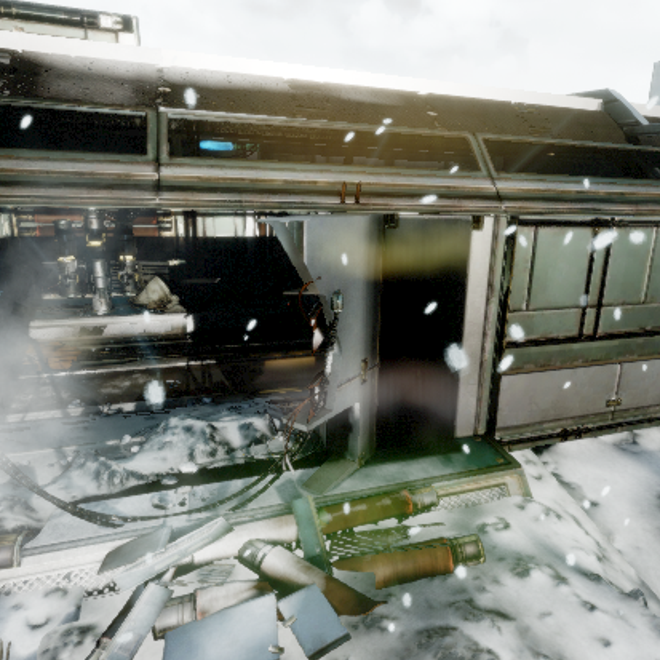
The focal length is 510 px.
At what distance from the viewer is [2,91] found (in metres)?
5.87

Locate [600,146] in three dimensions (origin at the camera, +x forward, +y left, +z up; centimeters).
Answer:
(653, -371, 252)

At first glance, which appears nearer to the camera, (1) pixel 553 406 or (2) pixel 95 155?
(2) pixel 95 155

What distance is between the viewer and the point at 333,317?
4640mm

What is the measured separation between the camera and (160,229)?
1266cm

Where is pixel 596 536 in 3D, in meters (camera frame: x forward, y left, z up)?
(5.08, -2.79, -2.14)

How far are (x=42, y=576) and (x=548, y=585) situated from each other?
13.3 feet

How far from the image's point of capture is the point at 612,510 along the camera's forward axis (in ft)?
17.6

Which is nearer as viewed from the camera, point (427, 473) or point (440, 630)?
point (440, 630)

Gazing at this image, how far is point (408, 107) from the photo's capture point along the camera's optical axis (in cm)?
719

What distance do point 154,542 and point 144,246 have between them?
9.41 m

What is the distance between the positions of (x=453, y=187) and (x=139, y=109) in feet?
10.9

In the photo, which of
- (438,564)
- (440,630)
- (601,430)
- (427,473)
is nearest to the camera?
(440,630)

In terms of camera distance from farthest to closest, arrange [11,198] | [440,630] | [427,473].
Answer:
1. [427,473]
2. [11,198]
3. [440,630]

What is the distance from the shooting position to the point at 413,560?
427 cm

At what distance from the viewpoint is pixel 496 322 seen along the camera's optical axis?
5.81m

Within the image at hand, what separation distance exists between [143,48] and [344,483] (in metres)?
5.99

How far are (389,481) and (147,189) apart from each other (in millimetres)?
3677

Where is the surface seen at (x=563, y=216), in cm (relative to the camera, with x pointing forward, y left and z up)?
(549, -267, 129)

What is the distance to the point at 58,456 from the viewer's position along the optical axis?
5.95 meters

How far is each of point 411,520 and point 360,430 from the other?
102cm

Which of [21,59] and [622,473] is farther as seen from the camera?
[21,59]

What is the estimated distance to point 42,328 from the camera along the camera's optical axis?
10778 millimetres
